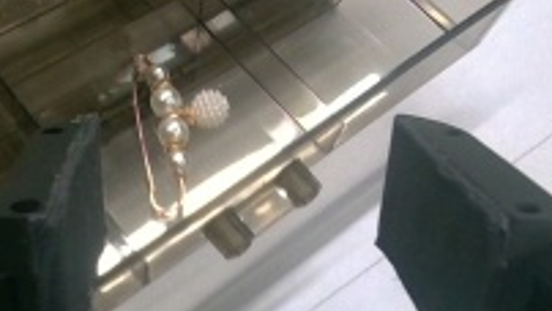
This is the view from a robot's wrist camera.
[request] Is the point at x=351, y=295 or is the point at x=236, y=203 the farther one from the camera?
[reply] The point at x=351, y=295.
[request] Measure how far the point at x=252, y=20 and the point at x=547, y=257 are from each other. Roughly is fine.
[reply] 17 centimeters.
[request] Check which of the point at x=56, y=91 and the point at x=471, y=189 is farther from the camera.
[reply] The point at x=56, y=91.
